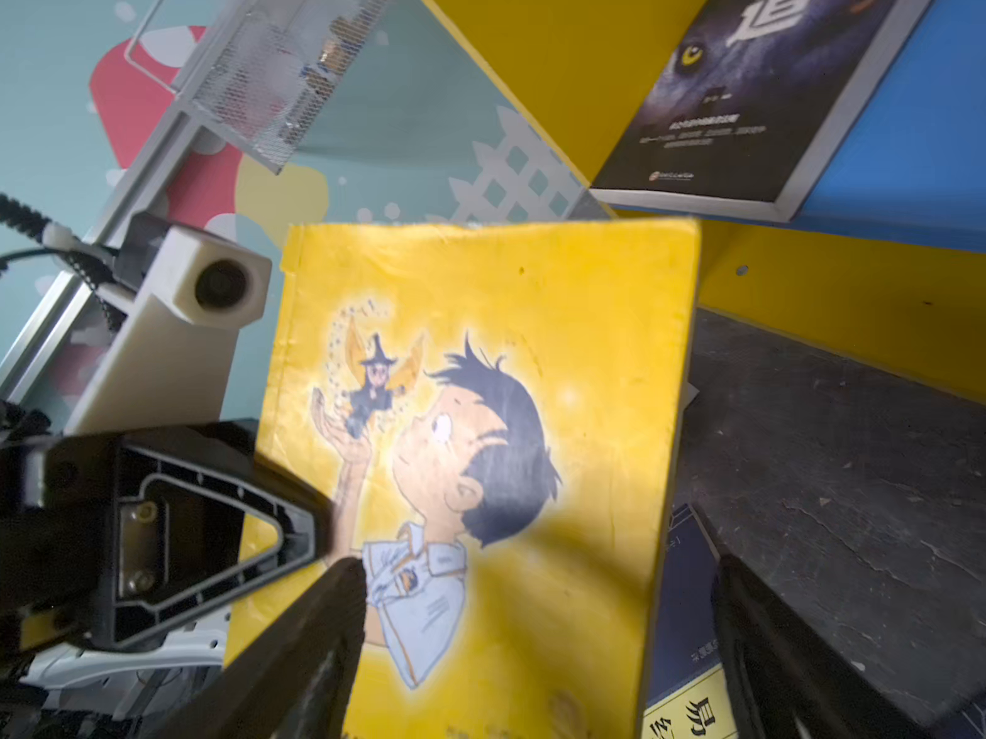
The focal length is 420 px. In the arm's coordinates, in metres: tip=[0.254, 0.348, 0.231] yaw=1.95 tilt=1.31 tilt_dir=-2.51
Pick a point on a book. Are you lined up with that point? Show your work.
Book: at (508, 339)
Where the gripper would land if lowered vertically: (581, 601)
Gap right in the image ≈ 0.008 m (measured parallel to the ground, though from here the point appears left of the landing spot)
Gap up in the image ≈ 0.054 m
Image right, in the arm's axes = (cos(yaw), sin(yaw)) = (cos(1.95), sin(1.95)) = (-0.370, 0.929)
Image up, in the arm's axes = (-sin(yaw), cos(yaw)) = (-0.929, -0.370)
Move = gap right × image right + gap up × image up = 0.008 × (-0.370, 0.929) + 0.054 × (-0.929, -0.370) = (-0.053, -0.013) m
Goal = tip + move = (0.254, 0.348) + (-0.053, -0.013) = (0.201, 0.335) m
Length of the move = √((-0.053)² + (-0.013)²) = 0.055 m
Lined up (within 0.02 m)? 0.055 ≥ 0.02, so no
